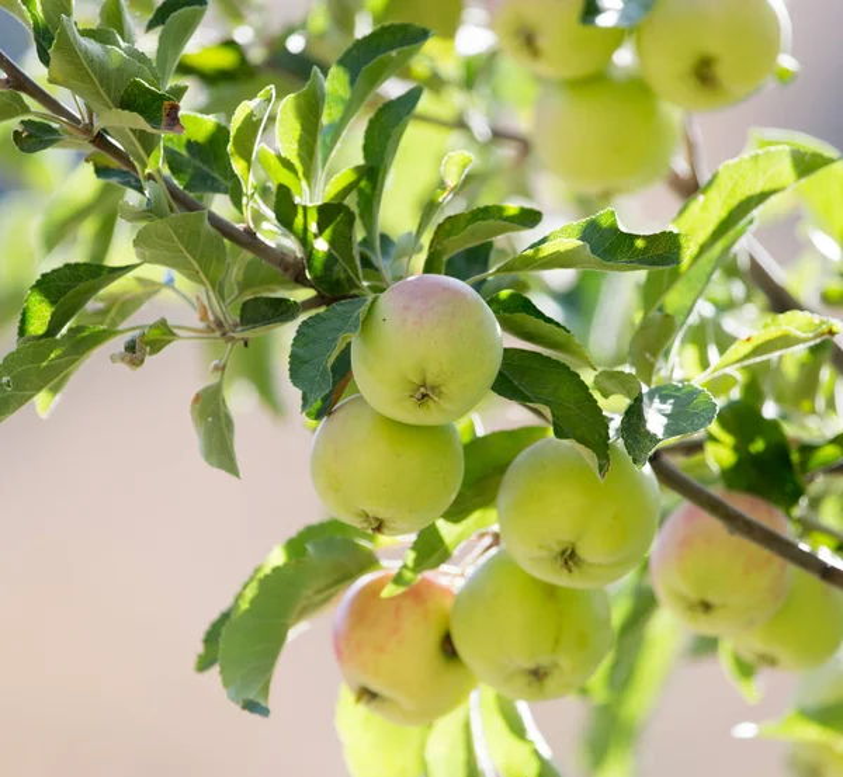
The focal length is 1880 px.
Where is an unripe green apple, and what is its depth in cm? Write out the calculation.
Pixel: (576, 514)
Edge pixels: (498, 496), (655, 531)
Size in pixels = sqrt((655 - 498)**2 + (531 - 496)**2) = 161 px
Physical size ~ 6.0 cm
Depth = focal length * physical size / size in pixels = 1880 * 6.0 / 161 = 70.1 cm
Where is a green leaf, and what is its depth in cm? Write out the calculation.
Pixel: (597, 249)
Edge pixels: (495, 267), (686, 243)
Size in pixels = sqrt((686 - 495)**2 + (267 - 243)**2) = 193 px
Physical size ~ 6.7 cm
Depth = focal length * physical size / size in pixels = 1880 * 6.7 / 193 = 65.3 cm
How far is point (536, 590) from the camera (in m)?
0.756
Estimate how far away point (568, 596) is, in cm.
76.5
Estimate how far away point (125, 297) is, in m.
0.755
